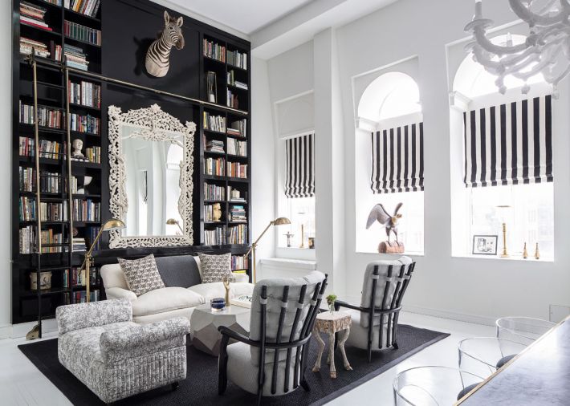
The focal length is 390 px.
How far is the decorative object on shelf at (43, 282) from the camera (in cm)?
477.7
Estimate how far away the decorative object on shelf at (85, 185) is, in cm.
524.2
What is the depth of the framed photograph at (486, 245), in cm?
527.0
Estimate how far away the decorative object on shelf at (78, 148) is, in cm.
512.1
